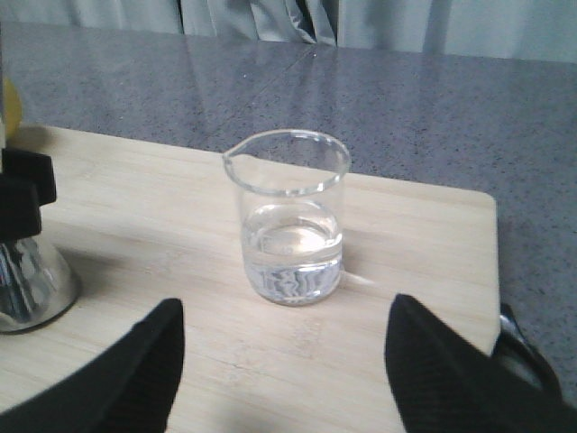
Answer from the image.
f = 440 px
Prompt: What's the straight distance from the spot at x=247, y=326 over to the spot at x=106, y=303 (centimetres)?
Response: Roughly 6.4 cm.

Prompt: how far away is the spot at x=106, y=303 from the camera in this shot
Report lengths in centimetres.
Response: Roughly 19.3 cm.

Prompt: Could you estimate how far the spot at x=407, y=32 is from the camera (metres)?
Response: Roughly 0.549 m.

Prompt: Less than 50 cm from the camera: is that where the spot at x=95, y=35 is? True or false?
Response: False.

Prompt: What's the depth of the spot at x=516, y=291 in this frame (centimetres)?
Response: Roughly 21.4 cm.

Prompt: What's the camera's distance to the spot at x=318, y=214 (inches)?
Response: Roughly 6.8 in.

